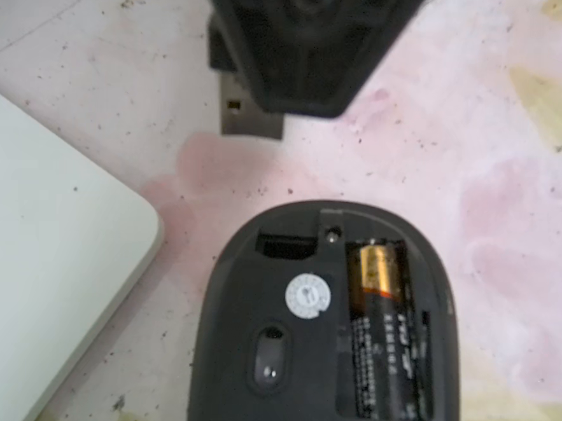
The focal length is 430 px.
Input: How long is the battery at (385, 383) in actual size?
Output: 0.037 m
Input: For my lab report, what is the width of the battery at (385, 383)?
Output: 0.013 m
